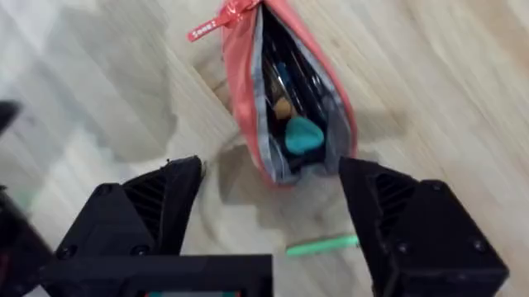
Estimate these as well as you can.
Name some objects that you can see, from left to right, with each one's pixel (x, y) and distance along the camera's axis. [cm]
- coral pencil case: [294, 115], 32.4 cm
- green pen: [341, 242], 35.4 cm

